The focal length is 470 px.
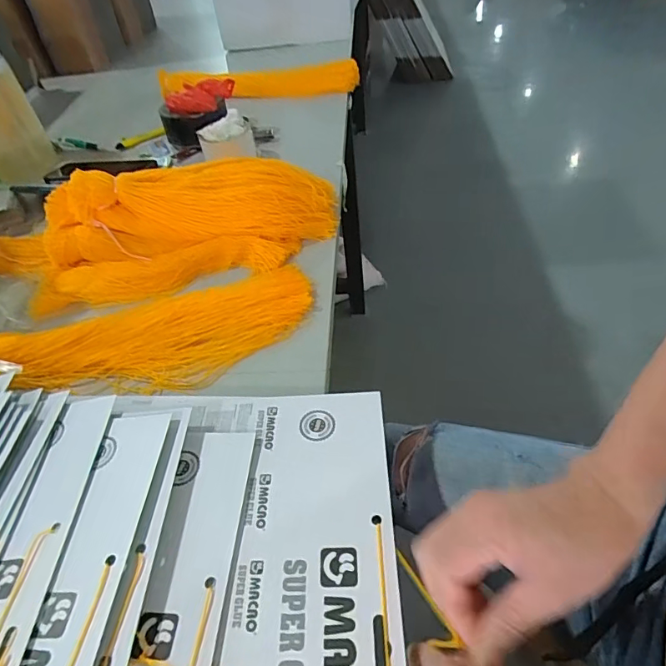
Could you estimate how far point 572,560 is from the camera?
0.26 metres

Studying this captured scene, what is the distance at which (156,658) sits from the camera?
0.891 feet

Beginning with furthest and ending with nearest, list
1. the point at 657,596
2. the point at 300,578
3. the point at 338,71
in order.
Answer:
the point at 338,71 > the point at 657,596 > the point at 300,578

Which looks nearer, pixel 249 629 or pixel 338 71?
pixel 249 629

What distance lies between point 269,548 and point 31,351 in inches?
13.09

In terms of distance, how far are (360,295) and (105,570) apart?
125.9 centimetres

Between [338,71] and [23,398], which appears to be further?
[338,71]

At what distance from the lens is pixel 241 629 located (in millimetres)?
282

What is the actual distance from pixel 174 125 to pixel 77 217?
295mm

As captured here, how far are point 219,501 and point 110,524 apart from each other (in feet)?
0.23

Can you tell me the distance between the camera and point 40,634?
271 millimetres

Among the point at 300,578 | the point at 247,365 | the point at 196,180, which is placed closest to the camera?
the point at 300,578

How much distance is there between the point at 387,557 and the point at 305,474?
0.269 ft

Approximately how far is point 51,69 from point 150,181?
933 millimetres

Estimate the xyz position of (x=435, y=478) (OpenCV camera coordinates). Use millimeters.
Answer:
(111, 159, 515)

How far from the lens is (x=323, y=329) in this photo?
501 millimetres

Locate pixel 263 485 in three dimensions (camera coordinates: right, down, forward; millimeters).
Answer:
(-51, 111, 343)

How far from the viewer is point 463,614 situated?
263 mm

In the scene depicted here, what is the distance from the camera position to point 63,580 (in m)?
0.29

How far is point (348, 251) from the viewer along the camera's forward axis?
1.34 metres

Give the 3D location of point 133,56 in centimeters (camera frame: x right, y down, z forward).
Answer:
(-56.4, -78.1, 133.3)

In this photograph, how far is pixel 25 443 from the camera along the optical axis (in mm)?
369

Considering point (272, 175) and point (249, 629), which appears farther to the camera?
point (272, 175)
